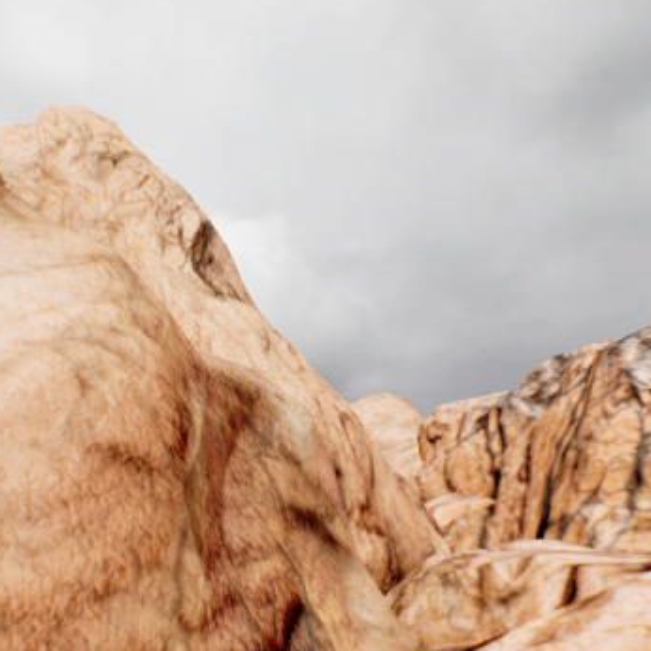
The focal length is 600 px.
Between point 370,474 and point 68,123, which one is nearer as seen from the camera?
point 370,474

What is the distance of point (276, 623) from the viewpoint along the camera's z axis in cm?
661

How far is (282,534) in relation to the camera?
806 centimetres

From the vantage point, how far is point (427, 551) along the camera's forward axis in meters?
14.1

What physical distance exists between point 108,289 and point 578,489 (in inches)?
749

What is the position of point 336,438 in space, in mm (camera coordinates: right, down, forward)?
(177, 2543, 13266)

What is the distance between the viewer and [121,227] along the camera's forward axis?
14846 mm

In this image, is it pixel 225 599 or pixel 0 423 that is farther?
pixel 225 599

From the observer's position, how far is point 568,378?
34.8m

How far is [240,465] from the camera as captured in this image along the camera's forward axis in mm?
8328

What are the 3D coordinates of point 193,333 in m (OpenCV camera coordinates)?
(-2.90, 0.20, 12.76)

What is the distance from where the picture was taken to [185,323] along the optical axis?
12.9 metres

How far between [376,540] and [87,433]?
7940 mm

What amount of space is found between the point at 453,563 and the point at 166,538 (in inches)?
267

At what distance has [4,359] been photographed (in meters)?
5.49

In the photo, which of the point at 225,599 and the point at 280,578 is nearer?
the point at 225,599

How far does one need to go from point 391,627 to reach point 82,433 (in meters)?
5.87

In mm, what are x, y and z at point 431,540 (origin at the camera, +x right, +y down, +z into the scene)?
(2465, 5242, 14588)

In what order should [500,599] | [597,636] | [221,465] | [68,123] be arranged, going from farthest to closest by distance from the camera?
[68,123], [500,599], [221,465], [597,636]

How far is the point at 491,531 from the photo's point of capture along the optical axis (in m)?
28.6

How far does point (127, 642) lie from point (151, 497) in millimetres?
1319

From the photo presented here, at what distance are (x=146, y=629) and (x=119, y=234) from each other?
1130 cm

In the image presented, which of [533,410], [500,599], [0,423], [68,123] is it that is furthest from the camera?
[533,410]
